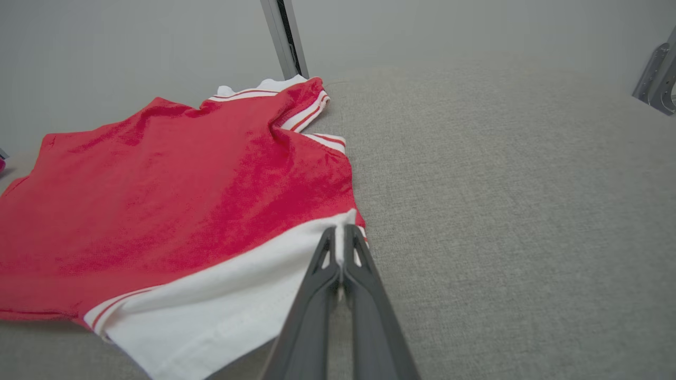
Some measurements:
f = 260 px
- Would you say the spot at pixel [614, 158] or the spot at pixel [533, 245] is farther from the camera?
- The spot at pixel [614, 158]
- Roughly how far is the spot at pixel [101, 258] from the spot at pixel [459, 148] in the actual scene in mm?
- 284 millimeters
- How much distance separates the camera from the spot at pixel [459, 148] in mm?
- 213 millimeters
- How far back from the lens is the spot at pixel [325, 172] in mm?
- 190 millimeters
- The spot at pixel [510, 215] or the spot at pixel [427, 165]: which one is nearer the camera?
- The spot at pixel [510, 215]
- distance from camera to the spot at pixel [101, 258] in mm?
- 183 millimeters
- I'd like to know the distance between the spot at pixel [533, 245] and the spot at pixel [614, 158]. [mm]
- 114 millimeters
